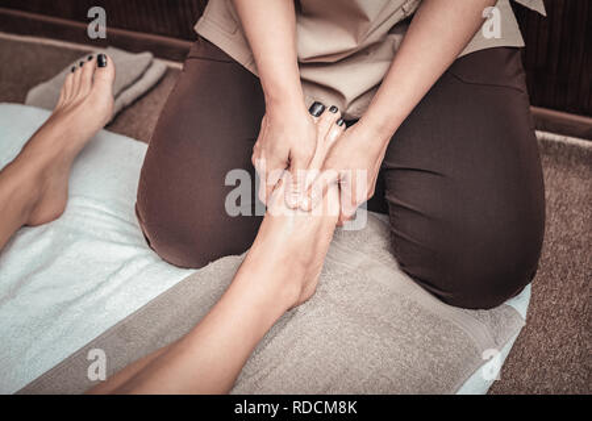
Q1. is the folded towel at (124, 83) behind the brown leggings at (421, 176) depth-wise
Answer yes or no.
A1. Yes.

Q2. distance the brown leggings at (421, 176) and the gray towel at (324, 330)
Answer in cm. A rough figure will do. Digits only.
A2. 20

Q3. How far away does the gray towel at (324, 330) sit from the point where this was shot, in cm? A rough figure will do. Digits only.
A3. 89

